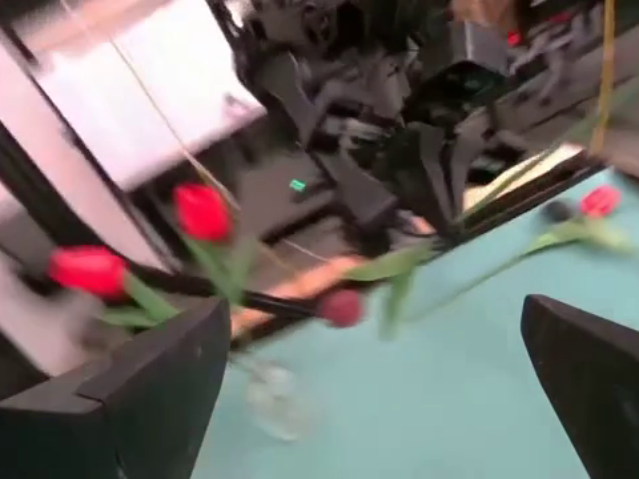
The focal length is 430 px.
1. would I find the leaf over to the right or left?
left
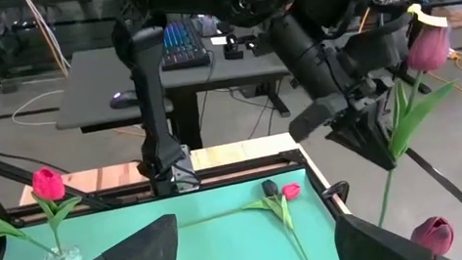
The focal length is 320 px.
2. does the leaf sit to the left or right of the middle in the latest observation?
right
